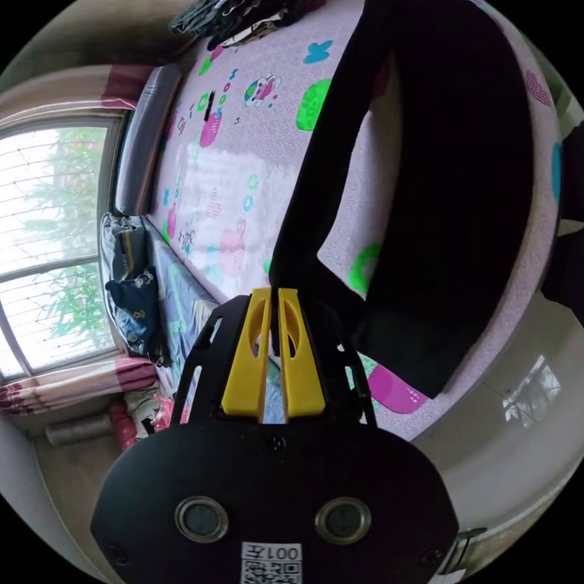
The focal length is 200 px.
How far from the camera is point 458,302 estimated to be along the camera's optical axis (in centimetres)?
26.8

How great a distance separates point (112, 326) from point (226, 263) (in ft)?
9.772

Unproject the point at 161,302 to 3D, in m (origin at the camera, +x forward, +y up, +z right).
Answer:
(1.112, -0.069, -0.835)

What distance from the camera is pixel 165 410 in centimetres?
116.3

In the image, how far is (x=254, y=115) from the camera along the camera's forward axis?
1.579 ft

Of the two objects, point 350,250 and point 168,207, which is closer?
point 350,250

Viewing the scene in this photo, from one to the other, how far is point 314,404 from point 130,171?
1.733m

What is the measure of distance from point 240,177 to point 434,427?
84.9 cm

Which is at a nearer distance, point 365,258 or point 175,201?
point 365,258

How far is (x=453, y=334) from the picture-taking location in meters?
0.276

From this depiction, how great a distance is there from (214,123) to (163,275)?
853mm

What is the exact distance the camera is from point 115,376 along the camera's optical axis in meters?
1.846

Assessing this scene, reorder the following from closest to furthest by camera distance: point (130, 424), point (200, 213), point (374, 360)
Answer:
1. point (374, 360)
2. point (200, 213)
3. point (130, 424)

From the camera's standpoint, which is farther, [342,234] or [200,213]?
[200,213]

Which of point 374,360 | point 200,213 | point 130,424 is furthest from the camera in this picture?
point 130,424

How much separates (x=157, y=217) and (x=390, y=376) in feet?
5.162

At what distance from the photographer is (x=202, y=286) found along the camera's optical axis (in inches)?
32.75

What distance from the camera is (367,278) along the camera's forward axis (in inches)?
15.12

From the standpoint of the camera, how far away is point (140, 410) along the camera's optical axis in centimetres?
210.2

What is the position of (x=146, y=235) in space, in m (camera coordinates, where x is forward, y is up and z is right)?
(1.180, 0.418, -1.057)

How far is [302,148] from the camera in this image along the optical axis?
1.355ft

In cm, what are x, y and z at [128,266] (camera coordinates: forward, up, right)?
(111.9, 18.7, -115.9)

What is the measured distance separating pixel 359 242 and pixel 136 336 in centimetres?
151.2
